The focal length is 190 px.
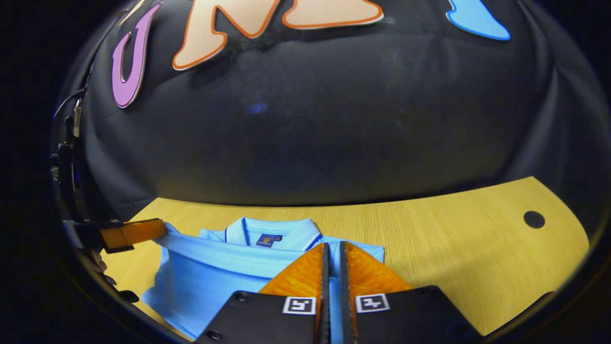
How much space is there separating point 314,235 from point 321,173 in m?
0.114

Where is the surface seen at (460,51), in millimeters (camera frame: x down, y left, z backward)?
(-221, -241, -165)

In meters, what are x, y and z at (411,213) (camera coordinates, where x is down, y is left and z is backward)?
(0.081, -0.171, -0.269)

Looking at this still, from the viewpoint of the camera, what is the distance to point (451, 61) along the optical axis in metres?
0.179

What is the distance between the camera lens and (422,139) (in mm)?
251

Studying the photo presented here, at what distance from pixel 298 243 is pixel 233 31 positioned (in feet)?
1.277

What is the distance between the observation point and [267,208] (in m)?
0.375

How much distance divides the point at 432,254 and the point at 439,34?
376 millimetres

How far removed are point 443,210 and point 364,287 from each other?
261mm

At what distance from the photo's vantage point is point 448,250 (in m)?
0.178

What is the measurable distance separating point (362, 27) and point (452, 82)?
171 millimetres

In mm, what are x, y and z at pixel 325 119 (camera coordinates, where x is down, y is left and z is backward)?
(-86, -28, -264)

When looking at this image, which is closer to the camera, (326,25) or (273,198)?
(326,25)

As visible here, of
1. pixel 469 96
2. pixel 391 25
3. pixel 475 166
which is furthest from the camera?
pixel 475 166

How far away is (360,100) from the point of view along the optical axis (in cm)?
24.2

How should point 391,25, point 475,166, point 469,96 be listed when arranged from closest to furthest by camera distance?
point 391,25 → point 469,96 → point 475,166

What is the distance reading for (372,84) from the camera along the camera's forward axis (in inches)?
8.94

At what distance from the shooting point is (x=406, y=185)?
0.968 feet

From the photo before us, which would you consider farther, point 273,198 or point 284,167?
point 273,198

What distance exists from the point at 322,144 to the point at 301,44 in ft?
0.582

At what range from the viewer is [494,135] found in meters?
0.214

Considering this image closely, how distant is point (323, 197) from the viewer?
335mm

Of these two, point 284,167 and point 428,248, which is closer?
point 428,248
